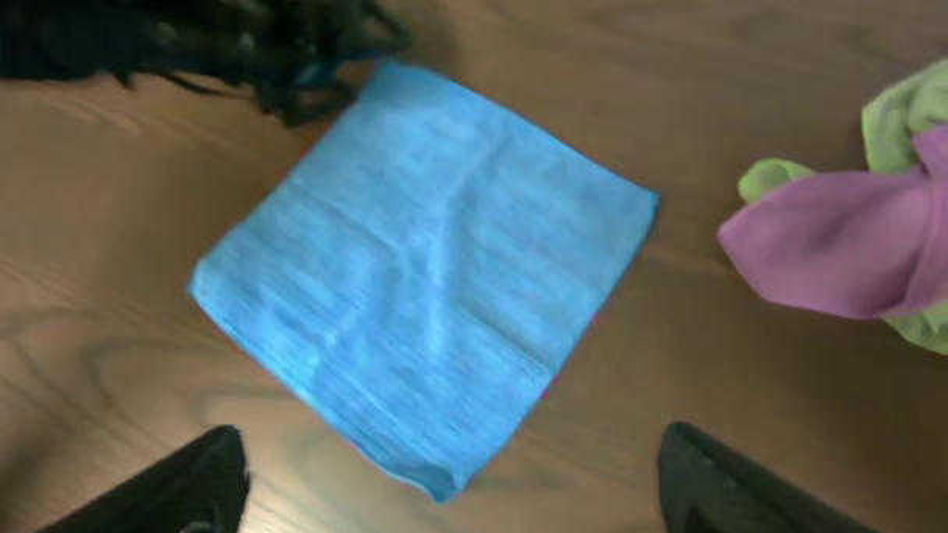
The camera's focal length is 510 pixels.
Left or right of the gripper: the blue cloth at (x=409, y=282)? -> Left
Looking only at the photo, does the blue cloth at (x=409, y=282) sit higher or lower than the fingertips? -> Higher
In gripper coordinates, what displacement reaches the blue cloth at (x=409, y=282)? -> Left: 3.1 cm, then down: 10.5 cm, then forward: 30.5 cm
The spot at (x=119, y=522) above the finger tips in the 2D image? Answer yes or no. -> No
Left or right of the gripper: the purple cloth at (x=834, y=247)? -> Right
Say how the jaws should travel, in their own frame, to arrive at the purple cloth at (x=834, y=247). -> Right: 26.8 cm, then down: 5.3 cm, then forward: 25.3 cm
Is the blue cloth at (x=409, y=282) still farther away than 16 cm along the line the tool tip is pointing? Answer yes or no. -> Yes
